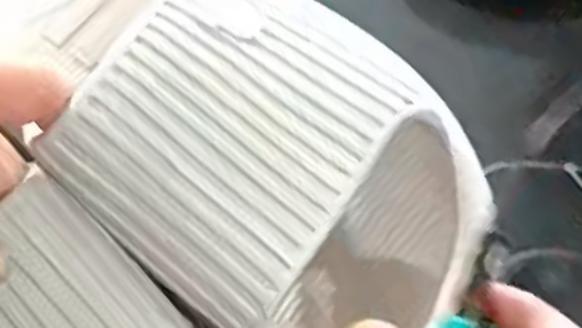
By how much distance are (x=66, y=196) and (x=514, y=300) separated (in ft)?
0.436

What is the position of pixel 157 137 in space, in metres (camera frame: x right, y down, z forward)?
(-0.039, -0.008, 0.245)

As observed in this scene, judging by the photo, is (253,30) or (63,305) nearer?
(63,305)

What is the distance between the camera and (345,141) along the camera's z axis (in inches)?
10.61

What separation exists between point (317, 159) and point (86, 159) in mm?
71

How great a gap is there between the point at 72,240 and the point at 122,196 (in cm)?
2.0

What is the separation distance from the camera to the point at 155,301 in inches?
10.07

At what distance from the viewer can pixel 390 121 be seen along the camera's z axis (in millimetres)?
276

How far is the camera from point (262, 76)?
0.264m

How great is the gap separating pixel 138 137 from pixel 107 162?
1.2 centimetres

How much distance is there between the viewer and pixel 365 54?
291 mm

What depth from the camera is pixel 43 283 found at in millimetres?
241

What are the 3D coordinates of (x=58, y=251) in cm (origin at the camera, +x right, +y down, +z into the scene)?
(-6.9, 2.6, 24.6)

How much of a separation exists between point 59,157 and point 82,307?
0.146 ft

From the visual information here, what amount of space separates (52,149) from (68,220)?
0.023 meters

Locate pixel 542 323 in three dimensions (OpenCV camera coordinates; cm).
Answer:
(6.7, 4.2, 24.2)

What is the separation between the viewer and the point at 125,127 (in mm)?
242

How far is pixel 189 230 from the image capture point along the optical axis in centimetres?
25.4

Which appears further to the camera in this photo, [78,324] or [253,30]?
[253,30]

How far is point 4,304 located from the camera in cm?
23.7

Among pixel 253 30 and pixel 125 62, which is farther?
pixel 253 30
